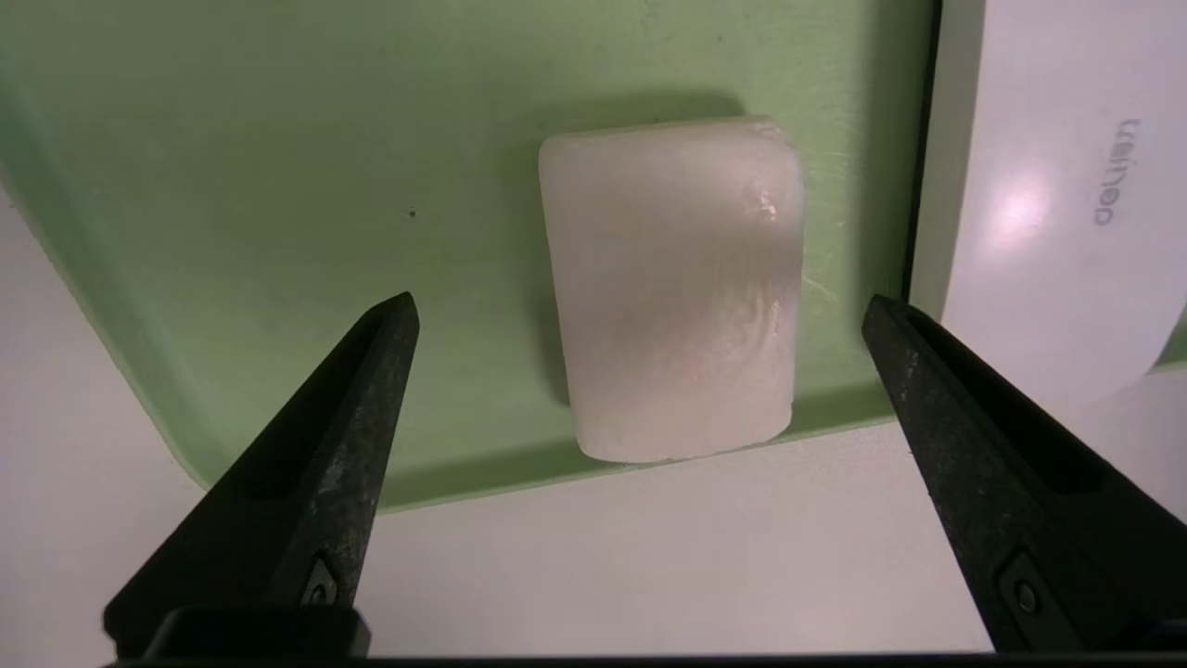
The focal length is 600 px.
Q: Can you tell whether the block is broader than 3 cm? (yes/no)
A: Yes
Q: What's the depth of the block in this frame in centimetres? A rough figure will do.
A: 14 cm
